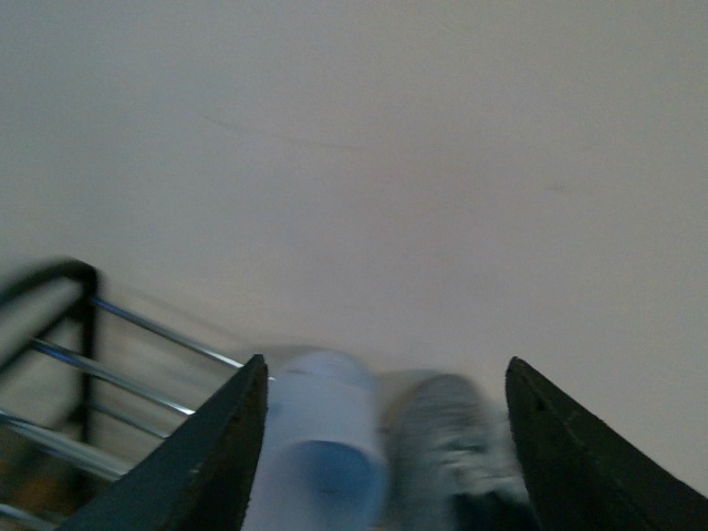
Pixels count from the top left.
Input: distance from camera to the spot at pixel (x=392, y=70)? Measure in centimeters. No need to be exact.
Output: Somewhere near 28 centimeters.
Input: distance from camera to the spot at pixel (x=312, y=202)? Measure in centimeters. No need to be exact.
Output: Somewhere near 33 centimeters.
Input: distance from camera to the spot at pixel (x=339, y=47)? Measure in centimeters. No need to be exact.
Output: Somewhere near 27 centimeters.
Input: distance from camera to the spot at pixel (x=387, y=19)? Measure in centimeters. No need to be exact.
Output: Somewhere near 26 centimeters.
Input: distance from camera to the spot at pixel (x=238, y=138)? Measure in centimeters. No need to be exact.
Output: Somewhere near 31 centimeters.
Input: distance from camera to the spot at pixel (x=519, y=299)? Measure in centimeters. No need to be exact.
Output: Somewhere near 35 centimeters.
